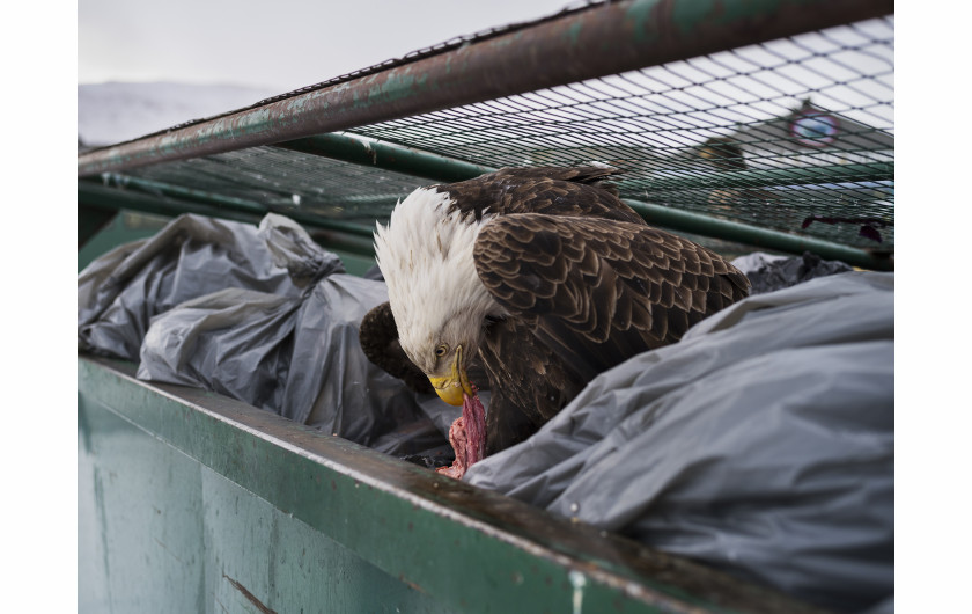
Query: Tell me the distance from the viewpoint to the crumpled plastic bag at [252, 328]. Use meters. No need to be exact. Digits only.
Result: 1.7
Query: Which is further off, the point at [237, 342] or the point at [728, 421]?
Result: point at [237, 342]
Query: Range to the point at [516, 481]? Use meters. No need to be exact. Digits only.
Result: 0.9
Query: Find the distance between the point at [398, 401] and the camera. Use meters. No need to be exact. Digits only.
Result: 1.7
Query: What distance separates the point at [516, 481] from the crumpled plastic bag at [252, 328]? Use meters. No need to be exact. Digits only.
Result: 0.9
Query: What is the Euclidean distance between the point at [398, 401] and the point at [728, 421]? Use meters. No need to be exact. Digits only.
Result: 0.9
